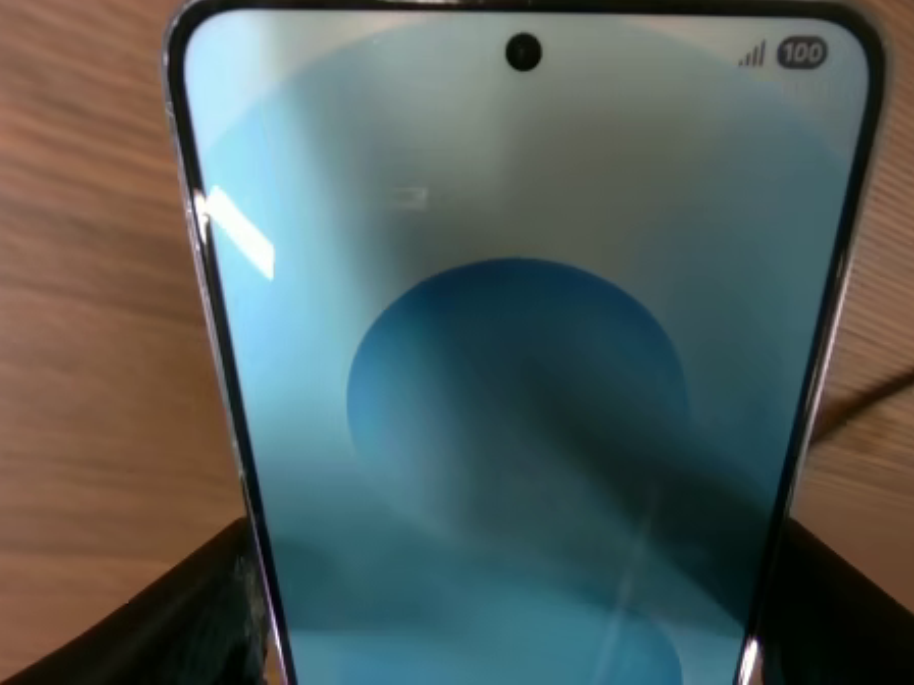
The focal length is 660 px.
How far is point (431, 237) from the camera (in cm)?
7.2
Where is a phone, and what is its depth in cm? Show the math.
Location: (527, 176)
Opposite edges: (213, 333), (831, 333)
Apparent size = 831 - 213 = 618 px
Physical size ~ 7.1 cm
Depth = focal length * physical size / apparent size = 660 * 7.1 / 618 = 7.6 cm
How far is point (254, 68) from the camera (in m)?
0.07
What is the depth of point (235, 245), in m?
0.07
